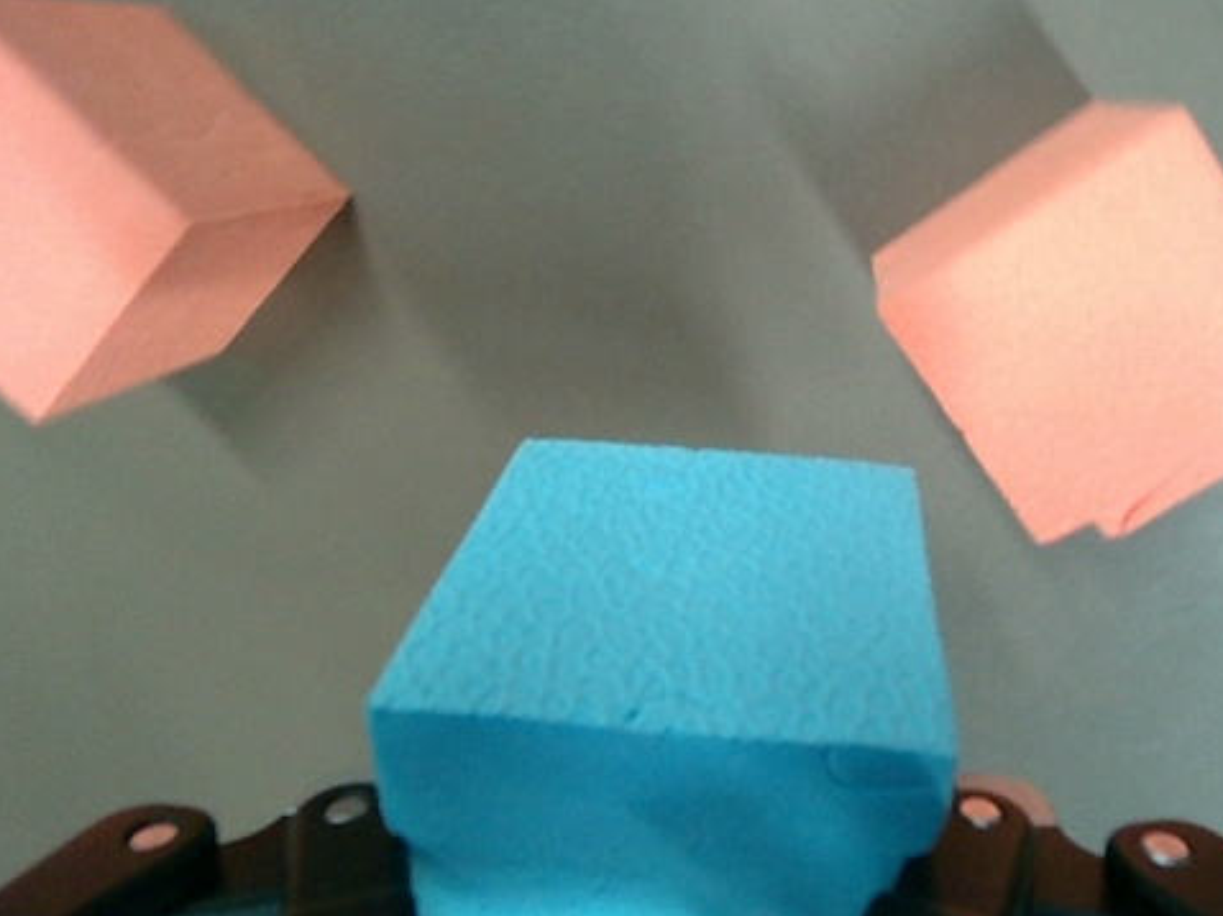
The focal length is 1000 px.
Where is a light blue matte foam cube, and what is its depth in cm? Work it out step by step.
Position in the image: (663, 735)
Edge pixels: (369, 710), (950, 710)
Span in pixels = 950 − 369 = 581 px
Real span ≈ 5.8 cm
Distance = focal length × real span / span in pixels = 1000 × 5.8 / 581 = 10.0 cm
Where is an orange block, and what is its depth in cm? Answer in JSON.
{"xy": [1096, 313], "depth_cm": 16.8}
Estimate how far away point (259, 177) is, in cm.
21.7
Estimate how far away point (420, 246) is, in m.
0.24
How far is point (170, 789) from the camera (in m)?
0.30
